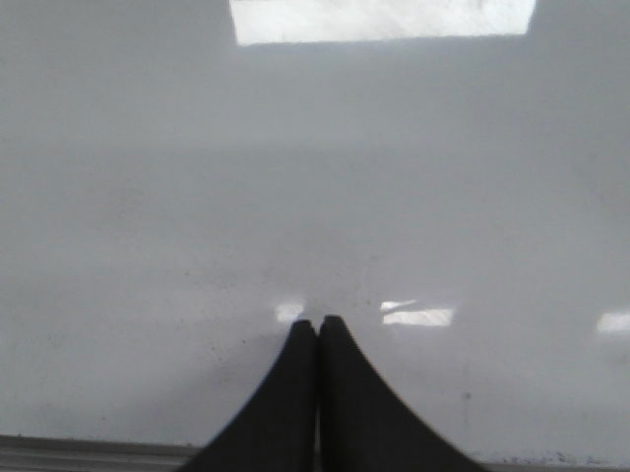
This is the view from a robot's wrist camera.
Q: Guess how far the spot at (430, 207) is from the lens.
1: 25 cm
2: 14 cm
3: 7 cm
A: 2
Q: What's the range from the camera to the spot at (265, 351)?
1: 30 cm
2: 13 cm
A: 2
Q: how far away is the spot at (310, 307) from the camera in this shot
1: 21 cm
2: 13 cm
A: 2
